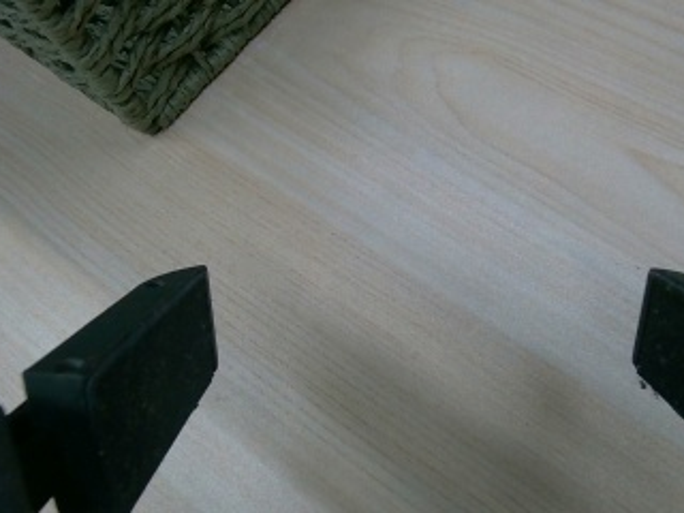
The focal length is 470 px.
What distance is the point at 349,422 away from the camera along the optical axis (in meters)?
0.116

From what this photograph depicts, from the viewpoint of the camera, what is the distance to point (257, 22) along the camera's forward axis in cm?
15.9

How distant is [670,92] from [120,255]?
0.560 feet

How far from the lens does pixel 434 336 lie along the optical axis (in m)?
0.119

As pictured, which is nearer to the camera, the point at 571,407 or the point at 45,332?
the point at 571,407

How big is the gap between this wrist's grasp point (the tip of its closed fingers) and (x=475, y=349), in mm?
24

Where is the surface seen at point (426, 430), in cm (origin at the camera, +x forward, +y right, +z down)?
(11.2, 2.1, 4.3)

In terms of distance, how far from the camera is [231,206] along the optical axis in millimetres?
142

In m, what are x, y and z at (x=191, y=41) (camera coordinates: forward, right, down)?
(0.144, -0.045, -0.065)

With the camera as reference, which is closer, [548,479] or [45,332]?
[548,479]

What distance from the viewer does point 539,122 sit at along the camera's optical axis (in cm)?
13.4

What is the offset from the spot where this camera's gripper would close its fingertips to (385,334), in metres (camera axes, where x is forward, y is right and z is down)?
(0.010, -0.007, 0.014)

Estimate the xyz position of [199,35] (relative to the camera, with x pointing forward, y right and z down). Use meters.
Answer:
(0.145, -0.043, -0.067)

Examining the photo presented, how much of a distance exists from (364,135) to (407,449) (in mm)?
90

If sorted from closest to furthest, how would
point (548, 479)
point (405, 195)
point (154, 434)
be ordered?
point (154, 434)
point (548, 479)
point (405, 195)

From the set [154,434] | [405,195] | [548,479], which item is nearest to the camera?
[154,434]

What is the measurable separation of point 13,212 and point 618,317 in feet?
0.591

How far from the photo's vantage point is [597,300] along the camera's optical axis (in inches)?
4.53

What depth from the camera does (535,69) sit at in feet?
0.461

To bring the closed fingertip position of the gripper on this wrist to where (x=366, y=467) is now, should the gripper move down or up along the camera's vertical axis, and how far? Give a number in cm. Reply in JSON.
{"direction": "down", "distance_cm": 4.4}

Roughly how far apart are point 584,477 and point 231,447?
0.085m

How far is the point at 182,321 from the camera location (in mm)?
78

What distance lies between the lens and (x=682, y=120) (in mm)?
127

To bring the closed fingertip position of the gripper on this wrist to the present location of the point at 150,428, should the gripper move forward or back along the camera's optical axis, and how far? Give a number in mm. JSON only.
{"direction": "back", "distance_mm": 42}

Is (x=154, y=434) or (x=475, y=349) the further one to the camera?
(x=475, y=349)

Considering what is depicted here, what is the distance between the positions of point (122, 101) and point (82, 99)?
38mm

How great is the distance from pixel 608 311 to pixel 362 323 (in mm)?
64
